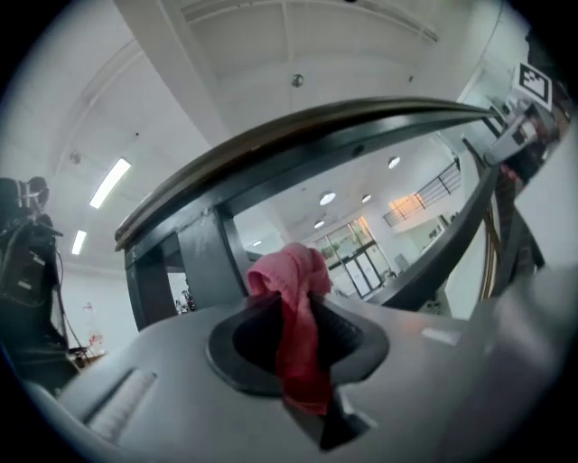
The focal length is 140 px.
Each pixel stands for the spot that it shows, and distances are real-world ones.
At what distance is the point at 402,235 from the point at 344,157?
320.20 inches

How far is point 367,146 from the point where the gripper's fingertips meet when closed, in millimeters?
190

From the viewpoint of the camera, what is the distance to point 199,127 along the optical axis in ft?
2.761

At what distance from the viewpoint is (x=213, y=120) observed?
0.891 meters

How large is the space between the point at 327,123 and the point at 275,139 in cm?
6.0

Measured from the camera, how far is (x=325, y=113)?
0.420 ft

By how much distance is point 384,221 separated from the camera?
6.513 m

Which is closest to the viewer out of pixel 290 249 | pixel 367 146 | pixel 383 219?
pixel 290 249

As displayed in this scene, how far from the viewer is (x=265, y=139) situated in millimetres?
124

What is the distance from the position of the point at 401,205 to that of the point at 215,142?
24.002 ft

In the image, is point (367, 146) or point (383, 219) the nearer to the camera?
point (367, 146)

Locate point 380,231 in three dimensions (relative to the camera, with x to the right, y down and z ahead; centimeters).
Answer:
(494.3, 37.6, 665.5)

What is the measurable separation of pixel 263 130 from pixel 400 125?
194 millimetres

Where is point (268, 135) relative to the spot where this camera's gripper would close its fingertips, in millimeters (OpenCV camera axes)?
(-30, -146, 15)

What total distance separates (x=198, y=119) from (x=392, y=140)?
1288 millimetres

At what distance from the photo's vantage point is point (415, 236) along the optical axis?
5.233 meters

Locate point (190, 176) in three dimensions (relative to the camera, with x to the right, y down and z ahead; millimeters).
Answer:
(-106, -51, 121)

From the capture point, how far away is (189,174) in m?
0.121

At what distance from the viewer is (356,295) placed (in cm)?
620.4

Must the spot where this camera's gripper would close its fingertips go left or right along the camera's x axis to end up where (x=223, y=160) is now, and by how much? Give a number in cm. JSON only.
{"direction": "left", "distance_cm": 7.5}

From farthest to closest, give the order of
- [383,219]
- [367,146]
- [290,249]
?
[383,219]
[367,146]
[290,249]

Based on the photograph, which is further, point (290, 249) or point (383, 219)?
point (383, 219)

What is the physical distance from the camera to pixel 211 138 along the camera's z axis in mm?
999

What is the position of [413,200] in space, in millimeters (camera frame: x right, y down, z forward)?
(5278, -1067, 4631)
